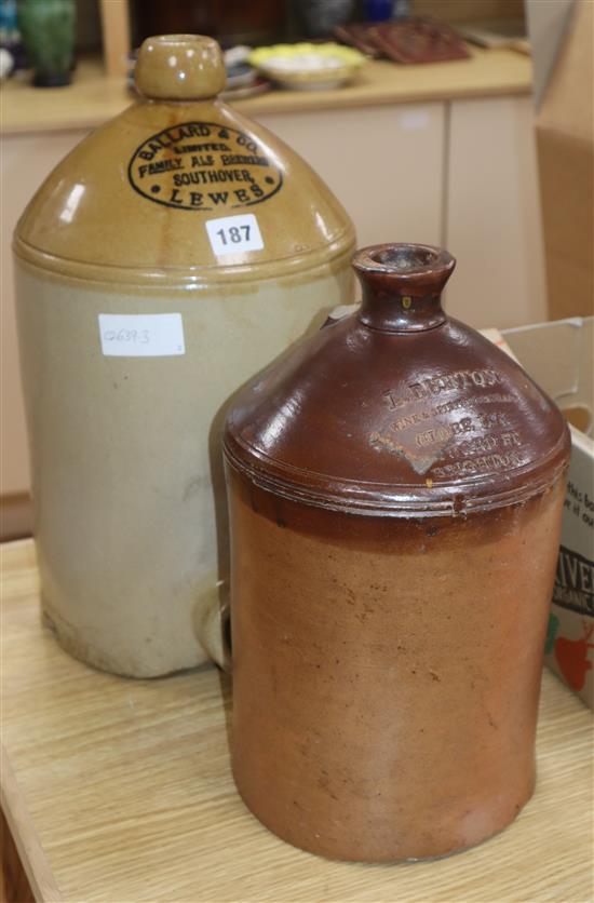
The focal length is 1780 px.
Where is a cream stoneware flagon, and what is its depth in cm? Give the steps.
Position in the image: (157, 350)
Endpoints: (109, 670), (208, 39)
Span in the image = sqrt((208 - 109)^2 + (670 - 39)^2) = 639 px
Real span: about 46.2 cm
Distance = focal length * real span / span in the image = 1780 * 46.2 / 639 = 128.7 cm
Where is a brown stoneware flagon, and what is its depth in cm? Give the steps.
Position in the image: (389, 574)
Endpoints: (376, 859), (406, 245)
Span in the image = sqrt((406 - 376)^2 + (859 - 245)^2) = 615 px
Real span: about 39.1 cm
Distance = focal length * real span / span in the image = 1780 * 39.1 / 615 = 113.2 cm
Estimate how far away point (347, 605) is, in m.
1.120
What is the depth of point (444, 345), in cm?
112.4
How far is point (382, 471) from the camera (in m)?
1.085
